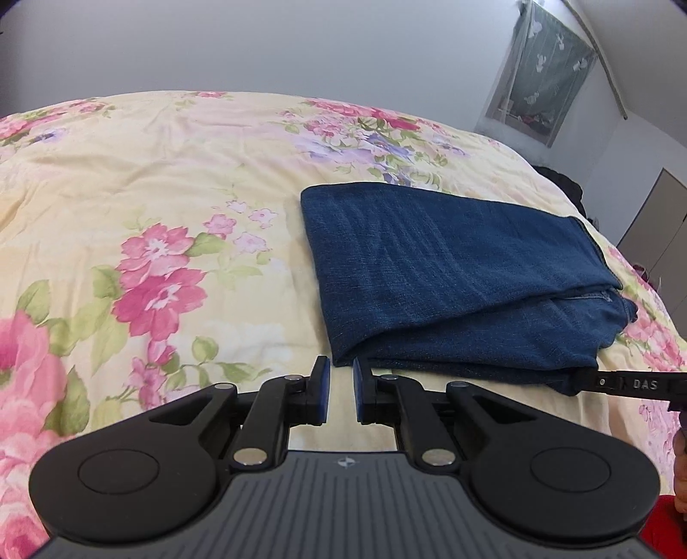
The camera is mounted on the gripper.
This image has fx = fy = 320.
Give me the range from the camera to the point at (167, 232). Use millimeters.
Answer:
271
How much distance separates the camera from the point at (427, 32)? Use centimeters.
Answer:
140.3
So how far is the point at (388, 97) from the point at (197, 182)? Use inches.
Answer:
68.5
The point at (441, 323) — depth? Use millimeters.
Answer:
257
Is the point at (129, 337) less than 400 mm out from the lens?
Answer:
yep
